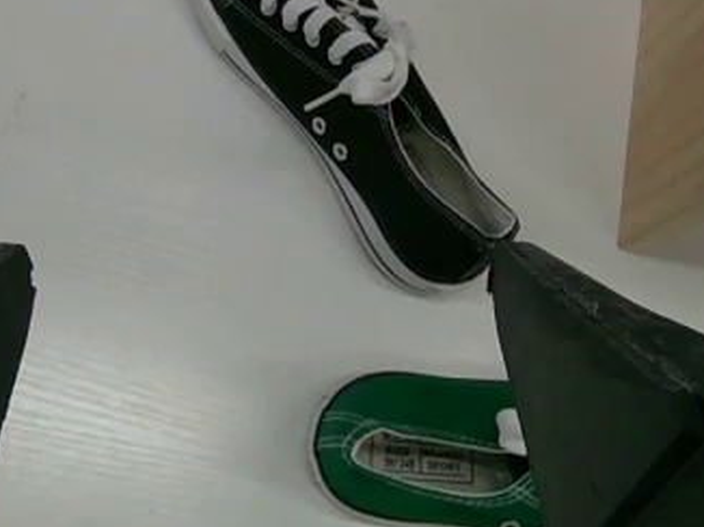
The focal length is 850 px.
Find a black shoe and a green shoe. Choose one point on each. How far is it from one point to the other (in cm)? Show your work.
Black shoe: pixel (283, 7), depth ≈ 41.7 cm
Green shoe: pixel (404, 446), depth ≈ 34.4 cm
Difference across the image ≈ 19.8 cm
Depth difference = 41.7 - 34.4 = 7.3 cm
Distance = √(difference across the image² + depth difference²) = √(19.8² + 7.3²) = 21.1 cm
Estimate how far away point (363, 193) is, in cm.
41.7
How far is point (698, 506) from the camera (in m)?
0.074
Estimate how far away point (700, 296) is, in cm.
45.7
